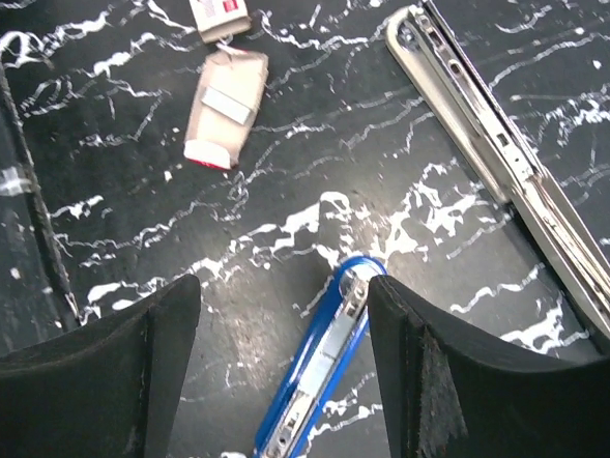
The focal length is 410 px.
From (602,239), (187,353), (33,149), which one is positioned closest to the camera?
(187,353)

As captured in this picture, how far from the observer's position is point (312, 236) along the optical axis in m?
0.291

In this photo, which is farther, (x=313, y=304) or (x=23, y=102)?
(x=23, y=102)

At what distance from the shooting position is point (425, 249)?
11.26 inches

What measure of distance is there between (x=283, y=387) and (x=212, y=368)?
0.173 feet

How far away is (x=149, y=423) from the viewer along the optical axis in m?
0.097

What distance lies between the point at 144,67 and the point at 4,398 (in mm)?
304

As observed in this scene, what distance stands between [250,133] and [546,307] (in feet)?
0.795

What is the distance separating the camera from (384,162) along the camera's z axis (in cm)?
29.1

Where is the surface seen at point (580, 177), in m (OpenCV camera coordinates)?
(0.193, -0.036, 0.282)

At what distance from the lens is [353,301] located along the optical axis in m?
0.259

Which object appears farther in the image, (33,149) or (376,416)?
(33,149)

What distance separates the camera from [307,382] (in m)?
0.259

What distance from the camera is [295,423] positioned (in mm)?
261

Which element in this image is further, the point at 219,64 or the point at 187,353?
the point at 219,64

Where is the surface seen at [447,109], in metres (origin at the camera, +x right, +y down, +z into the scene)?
(0.100, -0.084, 0.285)

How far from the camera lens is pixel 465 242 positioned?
0.285 meters

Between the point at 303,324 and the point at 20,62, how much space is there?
293 millimetres

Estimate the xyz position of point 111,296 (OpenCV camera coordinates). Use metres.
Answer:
(-0.142, 0.050, 0.297)

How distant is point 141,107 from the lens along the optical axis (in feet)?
0.995

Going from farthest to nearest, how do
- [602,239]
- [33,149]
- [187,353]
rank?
[33,149]
[602,239]
[187,353]

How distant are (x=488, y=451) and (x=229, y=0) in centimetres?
30.6

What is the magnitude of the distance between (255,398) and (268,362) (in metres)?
0.028
